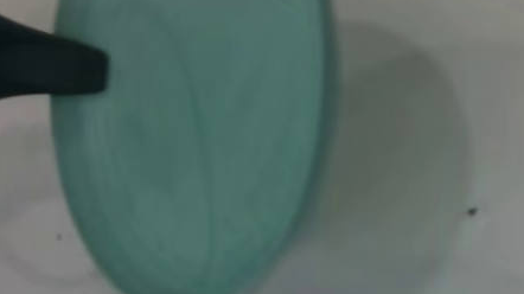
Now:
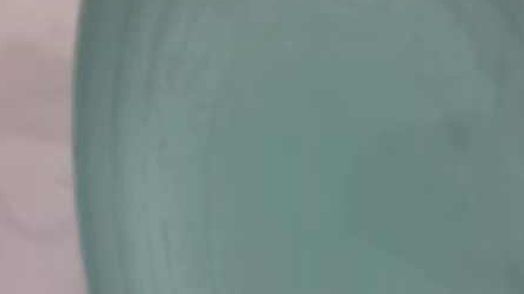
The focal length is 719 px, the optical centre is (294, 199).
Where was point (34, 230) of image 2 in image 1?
[27, 280]
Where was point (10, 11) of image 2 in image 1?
hidden
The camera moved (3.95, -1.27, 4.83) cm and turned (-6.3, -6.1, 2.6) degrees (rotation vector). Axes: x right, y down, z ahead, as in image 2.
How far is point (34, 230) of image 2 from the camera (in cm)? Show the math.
Match in image 1: (27, 280)
Lens distortion: small
Corrected for the turn = (27, 280) rotated by (6.3, 6.1, -2.6) degrees = (115, 209)
Parallax in x = 115 - 34 = 81 px
Pixels from centre = 115 - 294 = -179 px
Depth = (focal length * move right - pixels from centre * move ahead) / parallax = (719 * 3.95 - (-179) * 4.83) / 81 = (2840.05 - (-864.57)) / 81 = 3704.62 / 81 = 45.7 cm
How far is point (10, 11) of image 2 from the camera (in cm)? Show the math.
Match in image 1: hidden, so can't triangulate
Depth by eye ~ 53.9 cm
